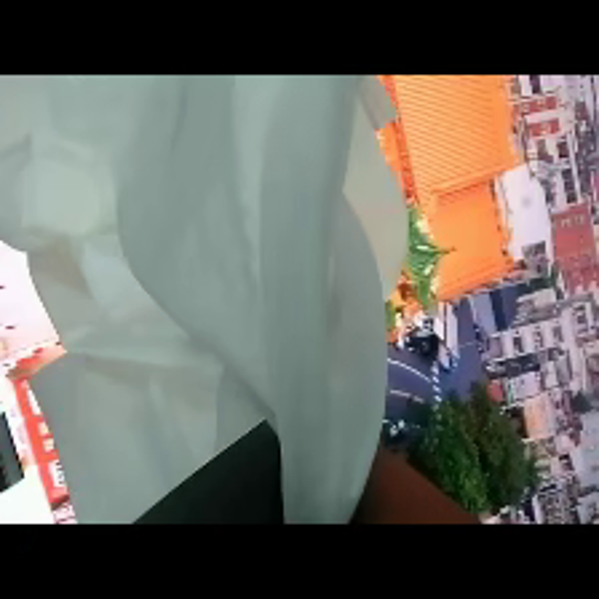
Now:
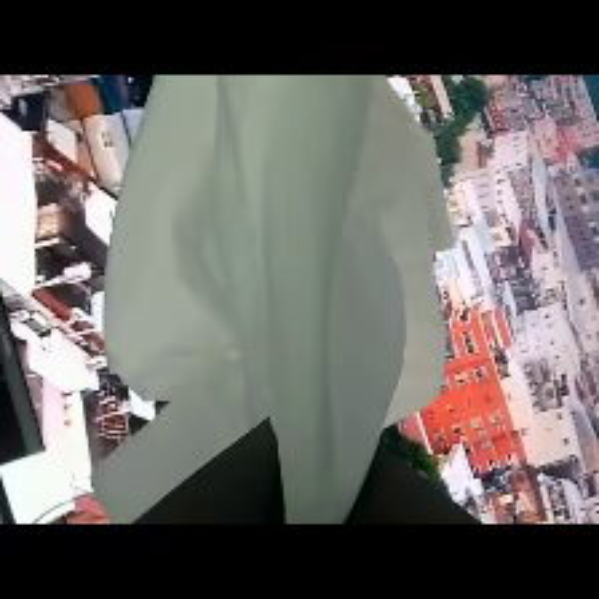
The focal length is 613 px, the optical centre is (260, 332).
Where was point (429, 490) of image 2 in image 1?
on the gripper
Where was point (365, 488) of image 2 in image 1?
on the gripper
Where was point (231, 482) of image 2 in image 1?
on the gripper
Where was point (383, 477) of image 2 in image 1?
on the gripper
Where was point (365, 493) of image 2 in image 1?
on the gripper
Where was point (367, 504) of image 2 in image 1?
on the gripper
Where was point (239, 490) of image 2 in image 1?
on the gripper
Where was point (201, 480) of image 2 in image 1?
on the gripper
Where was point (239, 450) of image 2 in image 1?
on the gripper
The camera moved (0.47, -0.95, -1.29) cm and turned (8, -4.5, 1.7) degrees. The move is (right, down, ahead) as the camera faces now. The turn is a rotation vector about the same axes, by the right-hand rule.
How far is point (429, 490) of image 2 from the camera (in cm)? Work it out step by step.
Match in image 1: it moves with the camera, so can't triangulate
Depth ≈ 11.4 cm
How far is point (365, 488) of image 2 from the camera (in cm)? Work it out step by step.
Match in image 1: it moves with the camera, so can't triangulate
Depth ≈ 11.5 cm
